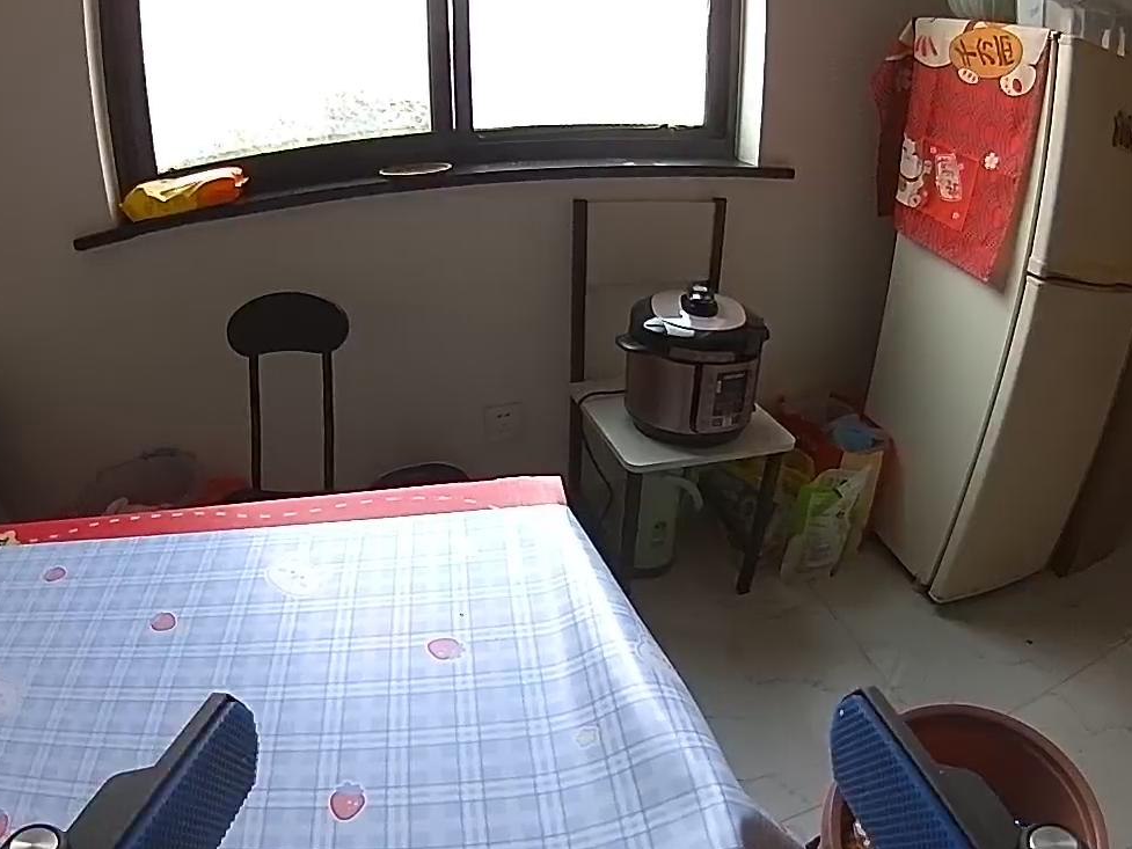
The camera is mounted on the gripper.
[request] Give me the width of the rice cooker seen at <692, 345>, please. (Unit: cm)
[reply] 26.3 cm
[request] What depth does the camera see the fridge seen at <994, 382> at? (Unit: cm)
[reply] 128.7 cm
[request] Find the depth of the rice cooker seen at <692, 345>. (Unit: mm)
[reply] 1272 mm
